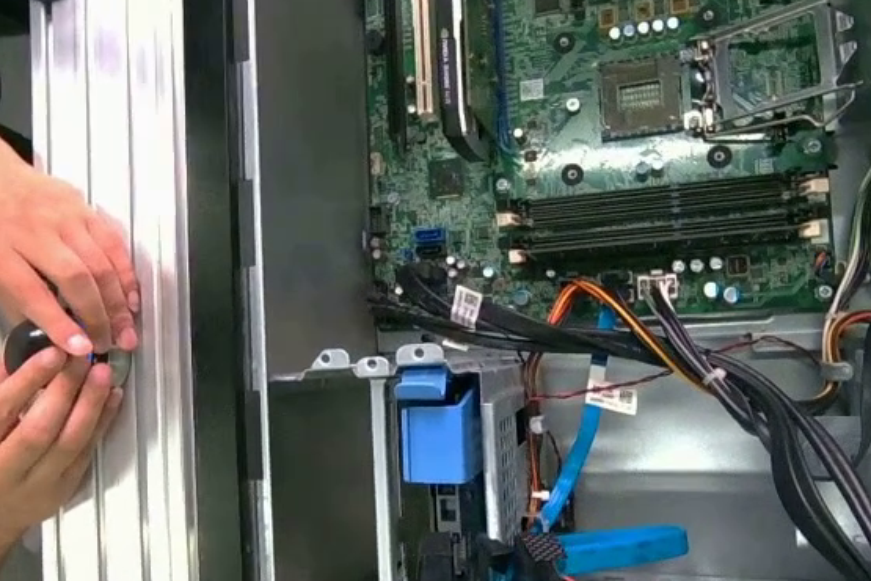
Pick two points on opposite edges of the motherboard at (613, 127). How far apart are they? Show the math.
Actual span ≈ 24.6 cm
Endpoints: (369, 127), (827, 127)
Apparent span = 827 − 369 = 458 px
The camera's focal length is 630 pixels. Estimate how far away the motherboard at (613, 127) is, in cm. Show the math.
Distance from the camera = focal length × actual span ÷ apparent span = 630 × 24.6 ÷ 458 = 33.8 cm
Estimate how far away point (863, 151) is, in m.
0.307
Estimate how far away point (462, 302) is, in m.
0.283
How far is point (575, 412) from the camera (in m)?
0.352
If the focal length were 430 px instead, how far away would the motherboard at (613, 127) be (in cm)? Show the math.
Distance from the camera = focal length × actual span ÷ apparent span = 430 × 24.6 ÷ 458 = 23.1 cm
